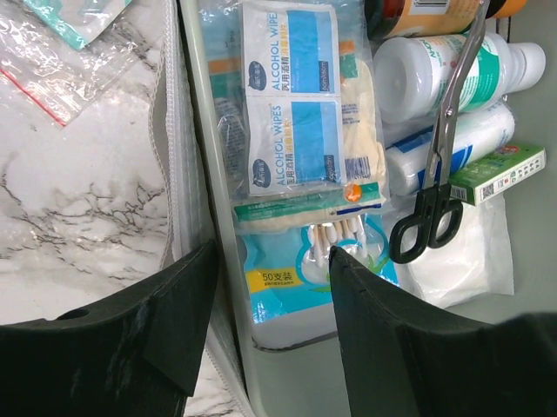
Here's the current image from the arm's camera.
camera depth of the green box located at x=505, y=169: 20 centimeters
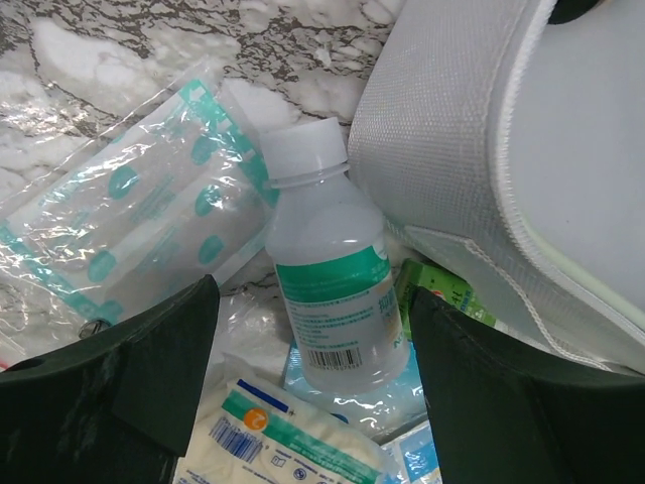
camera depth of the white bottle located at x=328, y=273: 13 centimeters
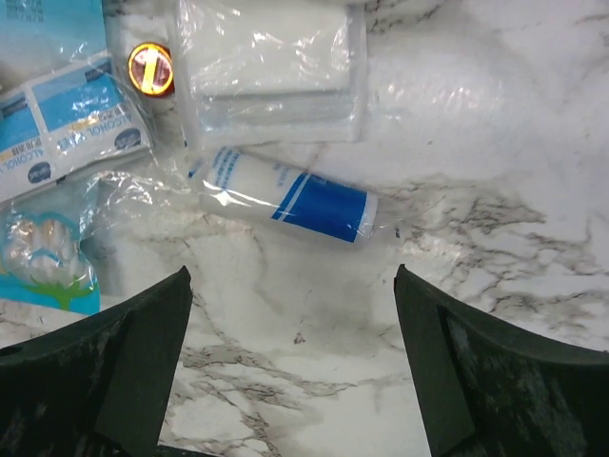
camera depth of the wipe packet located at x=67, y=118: 18 centimeters
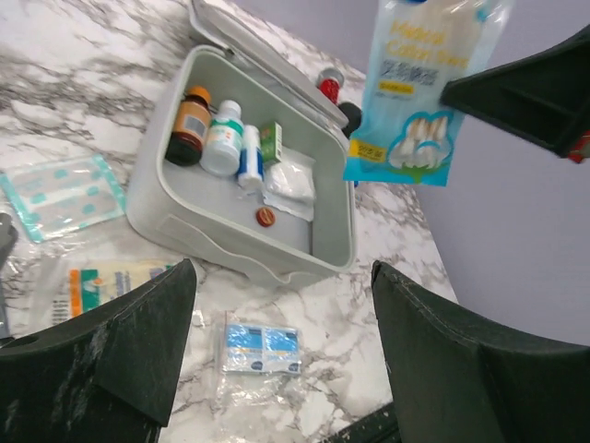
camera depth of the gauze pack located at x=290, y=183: 50 centimeters
